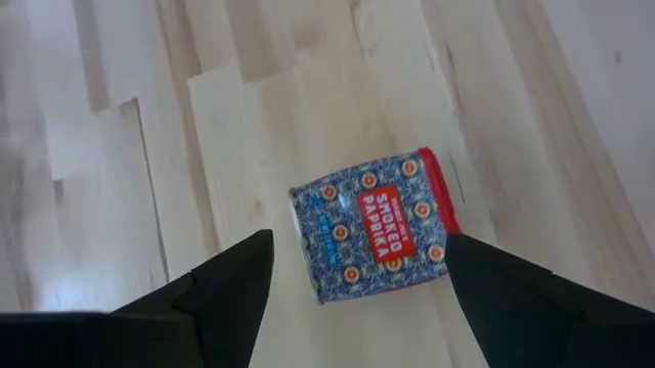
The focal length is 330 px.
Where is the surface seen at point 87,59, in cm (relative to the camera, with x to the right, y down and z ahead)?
(-20.0, -10.5, 27.0)

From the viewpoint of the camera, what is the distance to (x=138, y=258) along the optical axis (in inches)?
9.59

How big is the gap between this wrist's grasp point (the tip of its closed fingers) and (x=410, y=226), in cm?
6.8

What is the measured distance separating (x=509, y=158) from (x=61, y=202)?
1.084ft

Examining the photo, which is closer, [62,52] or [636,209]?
[636,209]

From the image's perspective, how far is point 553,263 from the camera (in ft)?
0.632

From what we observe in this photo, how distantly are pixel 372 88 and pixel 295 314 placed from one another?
159 millimetres

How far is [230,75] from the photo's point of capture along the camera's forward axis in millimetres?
244

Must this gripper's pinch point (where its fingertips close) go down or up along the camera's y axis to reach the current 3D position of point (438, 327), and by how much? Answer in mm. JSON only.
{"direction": "down", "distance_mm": 67}

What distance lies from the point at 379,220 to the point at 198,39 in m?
0.198

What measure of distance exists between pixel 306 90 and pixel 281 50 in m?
0.036

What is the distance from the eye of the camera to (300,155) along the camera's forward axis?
0.228 metres

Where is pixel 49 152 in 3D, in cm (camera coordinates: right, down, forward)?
(-22.9, -2.8, 26.8)

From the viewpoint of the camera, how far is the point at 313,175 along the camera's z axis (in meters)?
0.225

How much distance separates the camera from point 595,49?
19.9cm

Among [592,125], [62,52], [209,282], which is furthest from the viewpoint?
[62,52]

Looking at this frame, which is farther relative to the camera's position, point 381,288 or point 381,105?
point 381,105

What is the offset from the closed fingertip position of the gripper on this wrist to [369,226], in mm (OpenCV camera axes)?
(11, 2, 65)

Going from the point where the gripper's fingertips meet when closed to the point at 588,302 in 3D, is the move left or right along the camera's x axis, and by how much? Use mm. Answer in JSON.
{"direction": "right", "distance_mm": 39}

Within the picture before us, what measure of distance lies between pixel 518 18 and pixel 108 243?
0.328m

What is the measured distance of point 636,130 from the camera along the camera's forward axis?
0.627 feet

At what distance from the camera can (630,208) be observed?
18.8 centimetres

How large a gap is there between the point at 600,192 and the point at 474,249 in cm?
15.7

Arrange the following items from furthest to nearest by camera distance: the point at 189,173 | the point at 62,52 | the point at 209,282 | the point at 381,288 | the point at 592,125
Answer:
1. the point at 62,52
2. the point at 189,173
3. the point at 592,125
4. the point at 381,288
5. the point at 209,282

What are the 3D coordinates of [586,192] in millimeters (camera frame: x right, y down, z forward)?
(151, 3, 193)

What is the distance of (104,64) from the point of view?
26.6 cm

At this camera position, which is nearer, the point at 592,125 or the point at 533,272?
the point at 533,272
